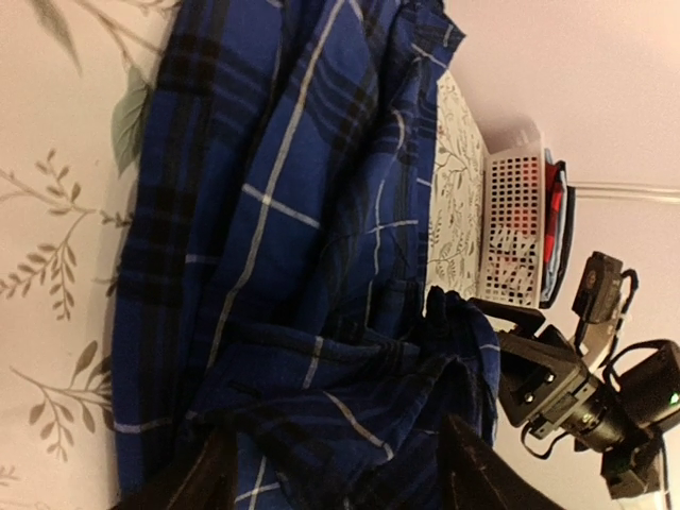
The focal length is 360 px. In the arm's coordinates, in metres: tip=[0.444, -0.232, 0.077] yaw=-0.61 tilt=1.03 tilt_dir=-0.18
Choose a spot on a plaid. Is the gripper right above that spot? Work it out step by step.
Plaid: at (274, 257)
Where the gripper would land: (198, 374)
Gap right in the picture ≈ 0.034 m
Gap up in the picture ≈ 0.044 m
Picture right, in the arm's axes = (cos(yaw), sin(yaw)) = (cos(-0.61), sin(-0.61)) = (0.820, -0.573)
Picture up, in the arm's axes = (-sin(yaw), cos(yaw)) = (0.573, 0.820)
Move = gap right × picture right + gap up × picture up = 0.034 × (0.820, -0.573) + 0.044 × (0.573, 0.820) = (0.053, 0.017) m
Target = tip + move = (0.444, -0.232) + (0.053, 0.017) = (0.497, -0.215) m
Distance to move = √(0.053² + 0.017²) = 0.056 m
Lined up (within 0.02 m)? 0.056 ≥ 0.02, so no
